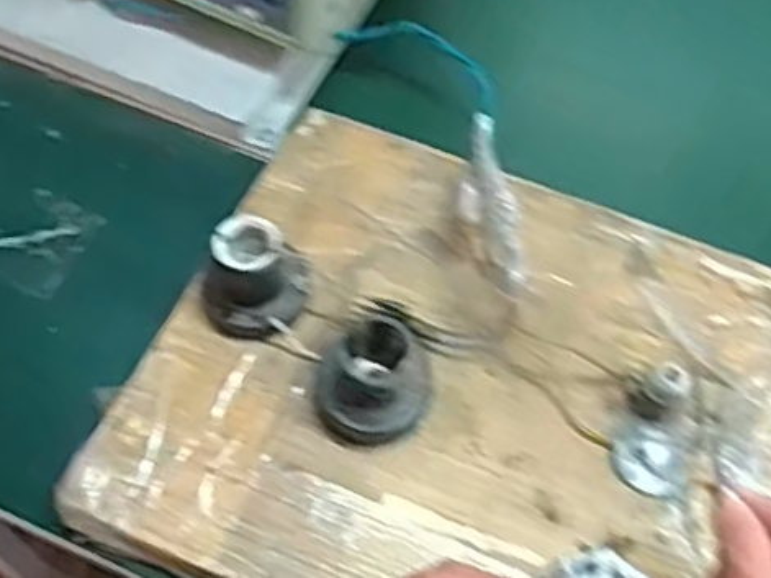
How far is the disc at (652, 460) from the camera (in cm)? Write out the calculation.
Opposite edges: (647, 423), (647, 495)
True size ≈ 3.6 cm
Size in the image = 495 - 423 = 72 px
Focal length ≈ 940 px
Depth = focal length * true size / size in the image = 940 * 3.6 / 72 = 47.0 cm
